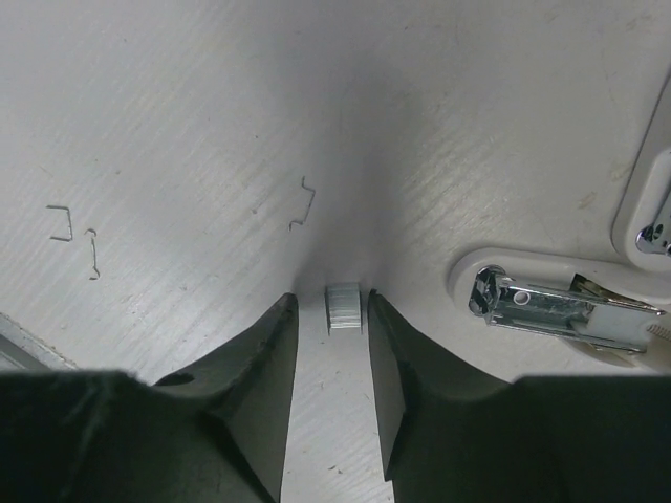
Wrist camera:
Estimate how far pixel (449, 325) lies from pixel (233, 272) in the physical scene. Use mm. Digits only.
83

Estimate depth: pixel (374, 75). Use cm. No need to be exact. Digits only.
12

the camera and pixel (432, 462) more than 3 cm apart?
yes

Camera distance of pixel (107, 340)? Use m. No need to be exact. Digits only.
0.16

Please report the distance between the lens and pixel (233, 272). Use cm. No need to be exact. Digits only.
15

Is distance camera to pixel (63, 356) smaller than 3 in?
no

